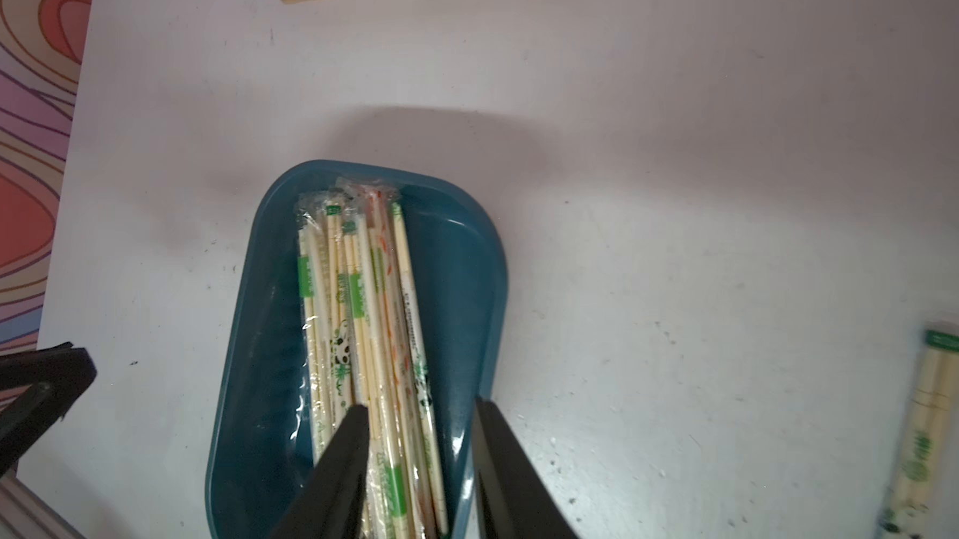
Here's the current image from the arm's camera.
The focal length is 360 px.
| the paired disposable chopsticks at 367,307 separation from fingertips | 15.1 cm. |
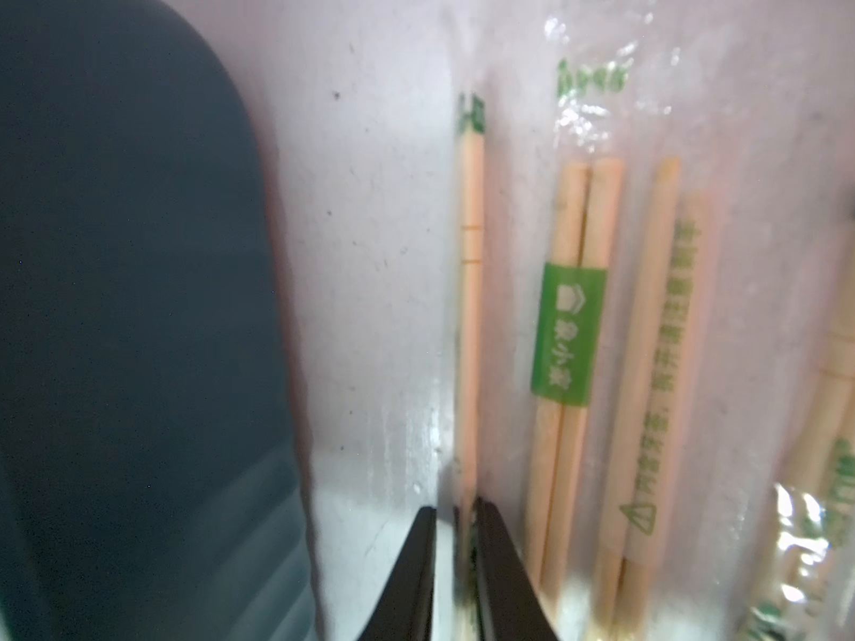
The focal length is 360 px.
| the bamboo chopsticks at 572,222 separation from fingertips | 7.6 cm. |
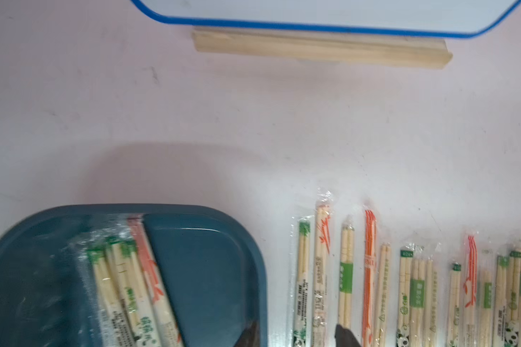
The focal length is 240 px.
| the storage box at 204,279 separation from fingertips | 14.2 cm. |
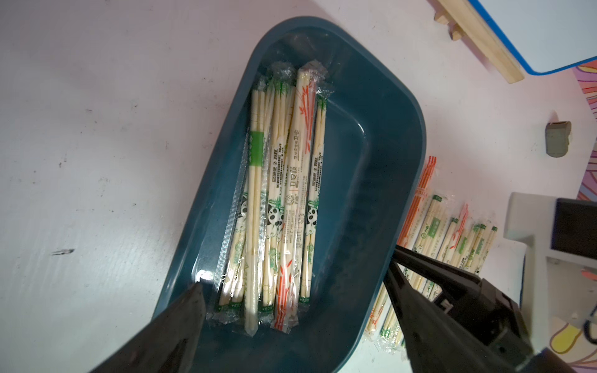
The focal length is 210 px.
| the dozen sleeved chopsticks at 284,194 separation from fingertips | 11.1 cm. |
